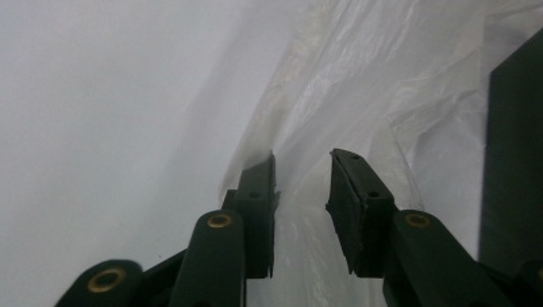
[INFO] the spot at (303,91) depth estimate: 15.0 centimeters.
[INFO] dist the spot at (80,107) to the spot at (12,22): 6.7 centimeters.
[INFO] distance from camera to the spot at (80,107): 13.8 centimeters.
[INFO] sensor-to-spot at (64,119) distance: 13.5 centimeters.
[INFO] Distance (the spot at (303,91), the spot at (477,154)): 9.8 centimeters.
[INFO] true distance the spot at (392,134) to the spot at (389,146): 0.8 centimeters.
[INFO] the spot at (477,154) z-depth: 15.3 centimeters.
